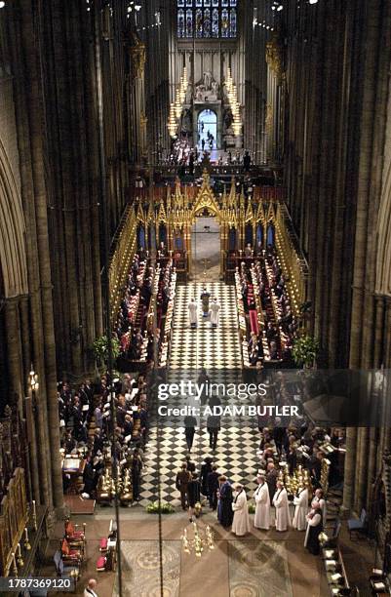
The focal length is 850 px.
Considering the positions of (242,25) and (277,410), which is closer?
(277,410)

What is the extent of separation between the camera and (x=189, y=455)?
19.8 meters

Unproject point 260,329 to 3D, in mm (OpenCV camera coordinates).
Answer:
(1957, 920, 25578)

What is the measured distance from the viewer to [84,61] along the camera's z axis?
70.8ft

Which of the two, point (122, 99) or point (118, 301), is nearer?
point (118, 301)

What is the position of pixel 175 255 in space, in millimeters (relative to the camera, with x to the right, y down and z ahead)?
(-789, -1672, 32906)

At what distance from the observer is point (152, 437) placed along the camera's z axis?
20.9m

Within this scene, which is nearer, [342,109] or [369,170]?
[369,170]

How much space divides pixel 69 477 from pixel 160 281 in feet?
40.4

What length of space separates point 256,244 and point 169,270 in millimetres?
4308

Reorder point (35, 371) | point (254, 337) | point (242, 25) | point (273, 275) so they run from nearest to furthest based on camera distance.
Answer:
point (35, 371) → point (254, 337) → point (273, 275) → point (242, 25)

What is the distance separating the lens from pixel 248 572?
49.6 feet

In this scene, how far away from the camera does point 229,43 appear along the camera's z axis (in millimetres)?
55688

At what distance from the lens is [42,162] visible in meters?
15.4

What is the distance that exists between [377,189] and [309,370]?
7039 millimetres

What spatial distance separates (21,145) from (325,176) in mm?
9252

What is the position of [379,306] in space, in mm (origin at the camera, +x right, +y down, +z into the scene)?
(3416, 154, 15828)

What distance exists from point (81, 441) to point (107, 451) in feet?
2.52

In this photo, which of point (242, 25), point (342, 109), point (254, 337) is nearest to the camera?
point (342, 109)

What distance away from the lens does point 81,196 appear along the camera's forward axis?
72.0 ft

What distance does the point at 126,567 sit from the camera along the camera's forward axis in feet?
50.0

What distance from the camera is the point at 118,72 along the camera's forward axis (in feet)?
108

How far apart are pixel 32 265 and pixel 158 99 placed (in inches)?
1315
